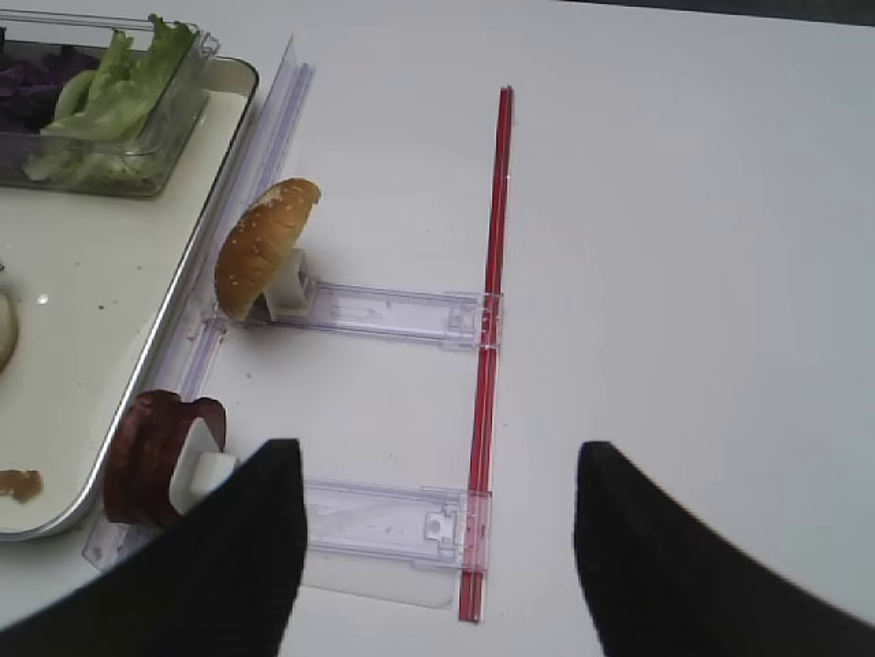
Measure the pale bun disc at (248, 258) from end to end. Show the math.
Actual size ≈ 8.1 cm
Edges: (218, 302), (304, 179)
Size in pixels = √((304 - 218)² + (302 - 179)²) = 150 px
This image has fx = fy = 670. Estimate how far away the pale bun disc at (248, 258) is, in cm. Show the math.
Depth = focal length · actual size / size in pixels = 670 · 8.1 / 150 = 36.2 cm
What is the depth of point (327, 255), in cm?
43.2
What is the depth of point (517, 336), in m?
0.401
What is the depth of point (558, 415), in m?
0.372
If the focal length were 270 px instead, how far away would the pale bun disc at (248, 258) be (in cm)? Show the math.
Depth = focal length · actual size / size in pixels = 270 · 8.1 / 150 = 14.6 cm
